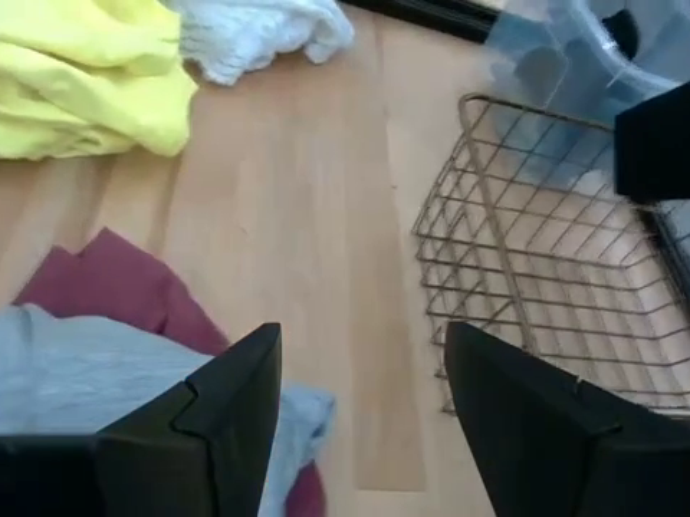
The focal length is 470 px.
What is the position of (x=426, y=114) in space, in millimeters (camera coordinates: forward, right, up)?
(516, 88, 158)

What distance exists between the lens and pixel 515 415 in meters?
0.08

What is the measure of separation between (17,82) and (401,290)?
304mm

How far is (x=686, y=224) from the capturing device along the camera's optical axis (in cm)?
50.3

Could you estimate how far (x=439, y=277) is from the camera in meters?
0.40

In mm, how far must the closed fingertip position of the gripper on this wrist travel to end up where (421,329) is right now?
260

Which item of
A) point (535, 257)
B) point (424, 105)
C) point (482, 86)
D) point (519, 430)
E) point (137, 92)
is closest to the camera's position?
point (519, 430)

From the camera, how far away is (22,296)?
262 mm

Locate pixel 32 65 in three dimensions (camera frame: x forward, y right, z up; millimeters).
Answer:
(277, -196, 121)

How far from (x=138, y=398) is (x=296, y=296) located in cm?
14.6

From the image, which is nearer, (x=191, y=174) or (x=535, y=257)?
(x=191, y=174)

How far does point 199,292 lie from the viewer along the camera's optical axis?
1.030 ft

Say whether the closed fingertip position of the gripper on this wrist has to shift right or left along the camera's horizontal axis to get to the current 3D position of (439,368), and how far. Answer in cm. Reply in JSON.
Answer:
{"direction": "right", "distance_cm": 6.5}

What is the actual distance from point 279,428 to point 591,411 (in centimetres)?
19.5

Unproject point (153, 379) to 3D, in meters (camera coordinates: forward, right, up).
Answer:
(0.225, -0.096, -0.060)

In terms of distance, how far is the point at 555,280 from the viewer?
440 millimetres

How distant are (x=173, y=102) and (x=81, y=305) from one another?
16.9cm

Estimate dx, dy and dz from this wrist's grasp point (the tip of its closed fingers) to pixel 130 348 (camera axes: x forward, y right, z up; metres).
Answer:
(0.122, -0.114, -0.027)

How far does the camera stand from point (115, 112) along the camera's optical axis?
30.9 centimetres

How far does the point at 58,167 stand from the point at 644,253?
0.56 meters

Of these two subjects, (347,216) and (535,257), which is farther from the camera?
(535,257)

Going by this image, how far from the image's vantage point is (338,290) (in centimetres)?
35.4

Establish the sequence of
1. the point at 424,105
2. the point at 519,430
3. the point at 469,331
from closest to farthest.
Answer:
the point at 519,430, the point at 469,331, the point at 424,105

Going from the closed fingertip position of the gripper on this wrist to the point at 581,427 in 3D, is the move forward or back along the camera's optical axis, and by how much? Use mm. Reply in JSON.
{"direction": "back", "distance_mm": 48}

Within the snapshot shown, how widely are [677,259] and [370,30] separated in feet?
1.41

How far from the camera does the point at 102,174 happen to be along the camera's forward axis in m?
0.34

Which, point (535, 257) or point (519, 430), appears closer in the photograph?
point (519, 430)
